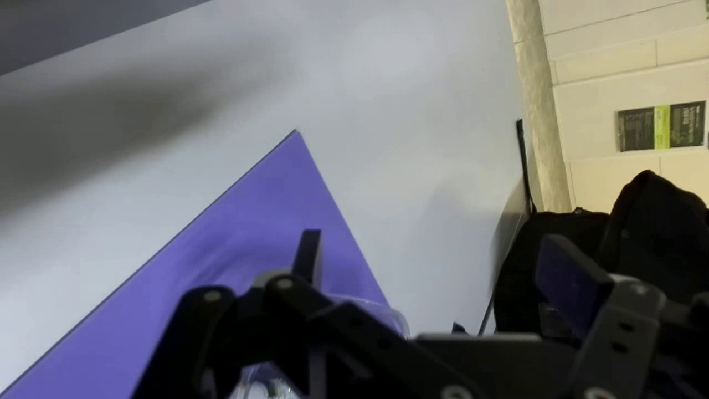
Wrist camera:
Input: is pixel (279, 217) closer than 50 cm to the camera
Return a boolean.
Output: true
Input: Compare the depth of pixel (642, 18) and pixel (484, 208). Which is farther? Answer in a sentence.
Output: When pixel (642, 18) and pixel (484, 208) are compared by camera distance, the farther is pixel (642, 18).
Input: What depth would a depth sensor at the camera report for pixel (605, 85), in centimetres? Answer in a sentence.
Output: In camera coordinates, pixel (605, 85) has a depth of 446.0 cm.
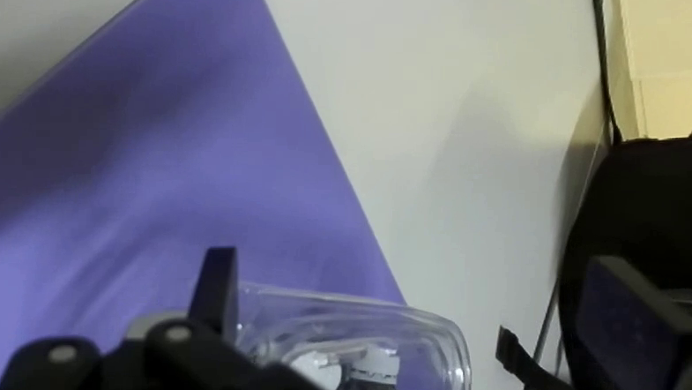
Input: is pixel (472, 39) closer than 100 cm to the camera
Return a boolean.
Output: true
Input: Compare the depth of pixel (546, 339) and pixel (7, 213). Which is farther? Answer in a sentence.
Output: When pixel (546, 339) and pixel (7, 213) are compared by camera distance, the farther is pixel (546, 339).
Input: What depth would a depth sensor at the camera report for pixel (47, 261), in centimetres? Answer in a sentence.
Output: In camera coordinates, pixel (47, 261) has a depth of 18.9 cm.
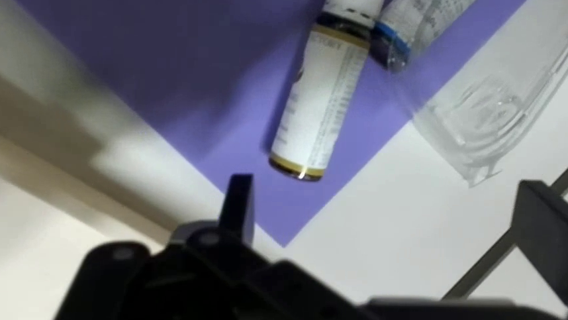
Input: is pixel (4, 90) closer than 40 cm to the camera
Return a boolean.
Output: true
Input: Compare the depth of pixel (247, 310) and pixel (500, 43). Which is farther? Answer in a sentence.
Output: When pixel (247, 310) and pixel (500, 43) are compared by camera distance, the farther is pixel (500, 43).
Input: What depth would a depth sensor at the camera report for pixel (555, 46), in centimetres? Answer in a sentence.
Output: In camera coordinates, pixel (555, 46) has a depth of 26.4 cm.
